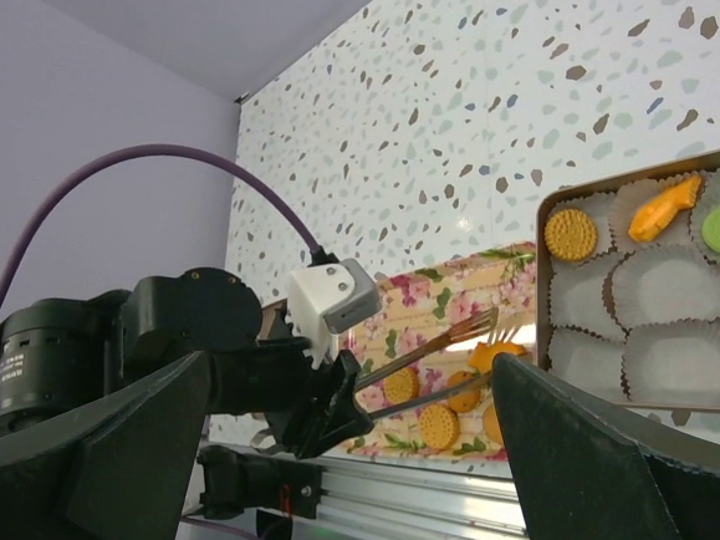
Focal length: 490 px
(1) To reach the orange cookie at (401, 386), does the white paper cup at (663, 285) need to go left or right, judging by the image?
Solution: left
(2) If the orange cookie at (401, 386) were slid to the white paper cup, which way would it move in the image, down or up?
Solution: up
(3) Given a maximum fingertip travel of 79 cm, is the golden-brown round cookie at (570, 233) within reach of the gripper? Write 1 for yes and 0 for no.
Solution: 1
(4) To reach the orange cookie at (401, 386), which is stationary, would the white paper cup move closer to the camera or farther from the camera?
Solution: farther
